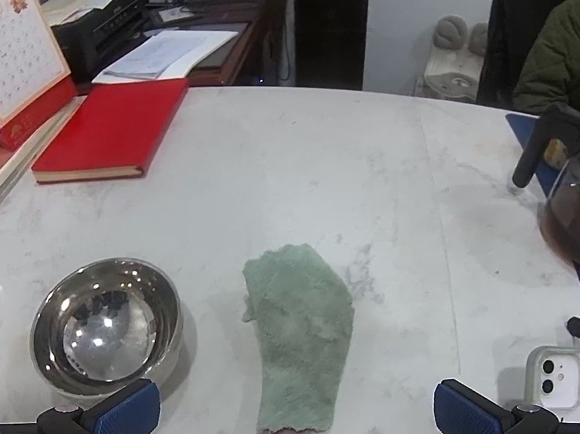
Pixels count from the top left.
1. Can you estimate how wide the soft green cloth @ (298, 303) actually is?
approximately 7.2 centimeters
2. Please tell me the depth of the shiny stainless-steel bowl as seen from the camera.
approximately 32.5 centimeters
3. how far apart the soft green cloth @ (298, 303) and the red hardcover notebook @ (115, 133)
approximately 40.1 centimeters
